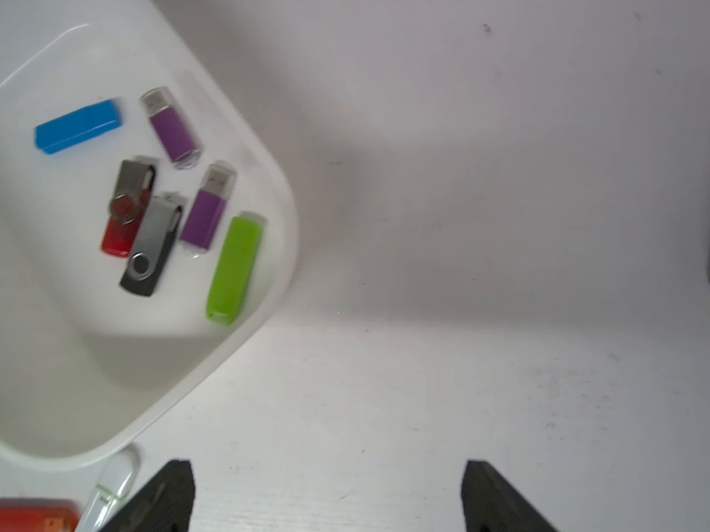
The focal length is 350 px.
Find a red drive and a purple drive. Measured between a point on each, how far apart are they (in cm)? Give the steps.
Red drive: at (132, 193), depth ≈ 20.6 cm
Purple drive: at (219, 180), depth ≈ 21.2 cm
Difference across the image ≈ 5.0 cm
Depth difference = 21.2 − 20.6 = 0.6 cm
Total distance = √(difference across the image² + depth difference²) = √(5.0² + 0.6²) = 5.0 cm
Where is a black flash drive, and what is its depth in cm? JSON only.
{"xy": [160, 223], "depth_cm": 20.6}
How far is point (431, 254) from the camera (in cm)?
20.6
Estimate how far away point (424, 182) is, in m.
0.210
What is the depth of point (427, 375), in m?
0.200
